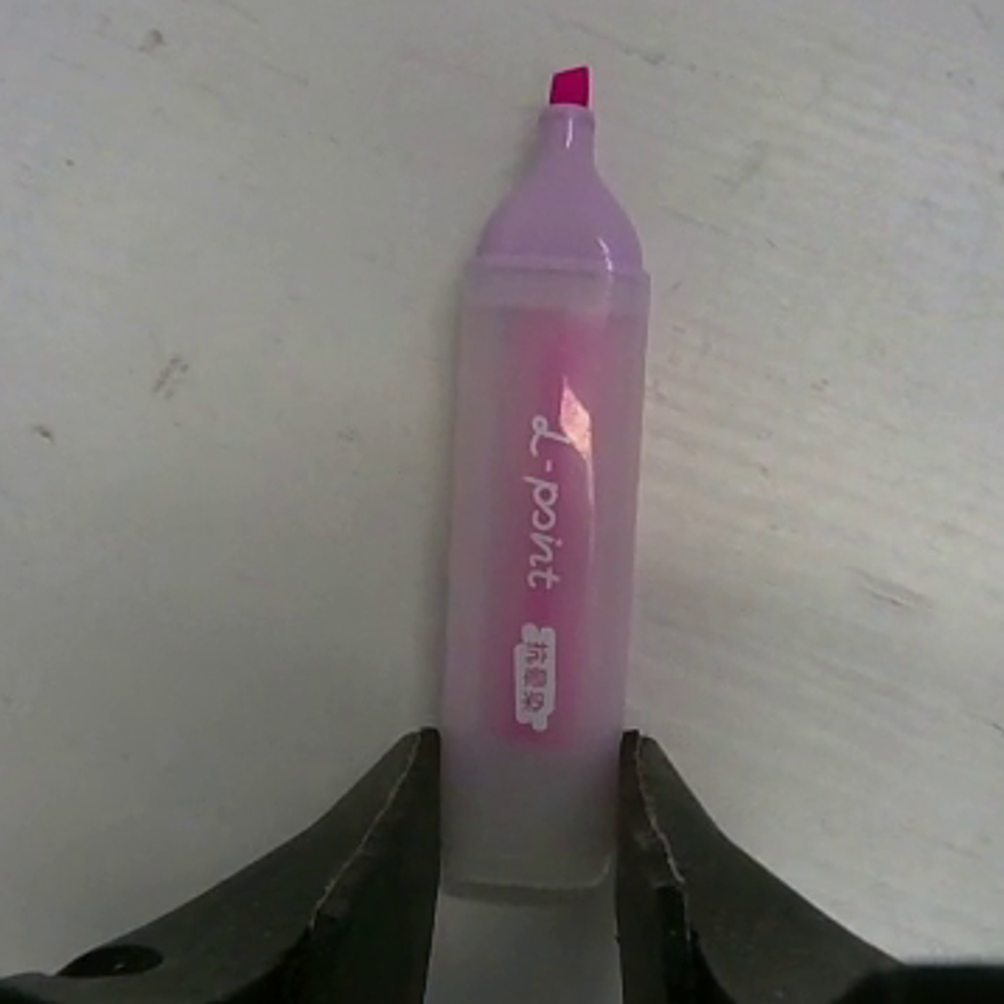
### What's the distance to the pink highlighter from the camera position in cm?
Roughly 13.4 centimeters.

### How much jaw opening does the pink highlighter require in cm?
Roughly 2.3 centimeters.

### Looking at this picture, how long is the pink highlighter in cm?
Roughly 10.7 centimeters.

